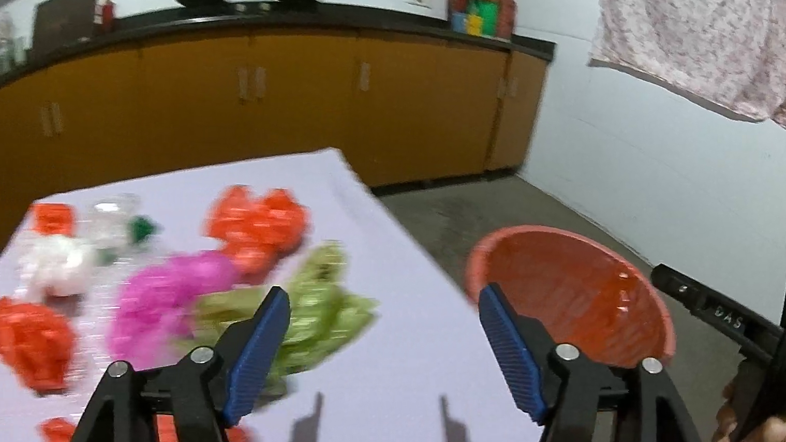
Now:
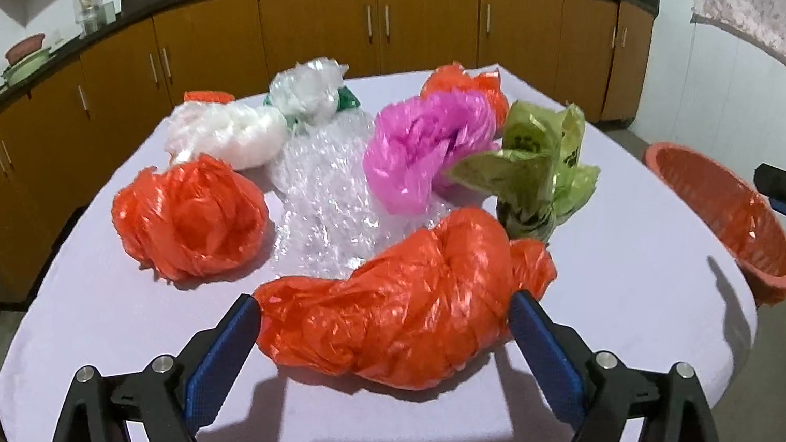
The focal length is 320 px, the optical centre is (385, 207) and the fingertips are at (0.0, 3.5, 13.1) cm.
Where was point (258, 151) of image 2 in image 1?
[74, 285]
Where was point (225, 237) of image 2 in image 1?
[50, 366]
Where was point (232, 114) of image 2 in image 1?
[56, 247]
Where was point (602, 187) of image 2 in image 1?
[384, 314]
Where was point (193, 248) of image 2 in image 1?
[33, 371]
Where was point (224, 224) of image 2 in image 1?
[45, 360]
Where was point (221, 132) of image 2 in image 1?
[48, 266]
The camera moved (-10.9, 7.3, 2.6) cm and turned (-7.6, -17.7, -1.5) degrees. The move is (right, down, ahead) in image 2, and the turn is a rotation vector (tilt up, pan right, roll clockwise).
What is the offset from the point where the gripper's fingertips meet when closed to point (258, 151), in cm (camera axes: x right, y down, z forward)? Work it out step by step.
In image 1: (74, 285)
Lens distortion: too large to triangulate
Estimated depth ≈ 21.9 cm
Right of the camera ≈ -9.3 cm
Down from the camera ≈ -4.1 cm
From the fingertips = (right, down, depth) - fingertips = (-9.3, -4.1, 21.9) - (0.0, 3.5, 13.1) = (-9.3, -7.6, 8.8) cm
Is that point where the fingertips would close? no
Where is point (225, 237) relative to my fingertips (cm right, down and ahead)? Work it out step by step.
In image 1: (50, 366)
Lens distortion: too large to triangulate
Estimated depth ≈ 15.8 cm
Right of the camera ≈ -8.7 cm
Down from the camera ≈ 1.7 cm
From the fingertips = (right, down, depth) - fingertips = (-8.7, 1.7, 15.8) - (0.0, 3.5, 13.1) = (-8.7, -1.8, 2.7) cm
Is that point where the fingertips would close? no
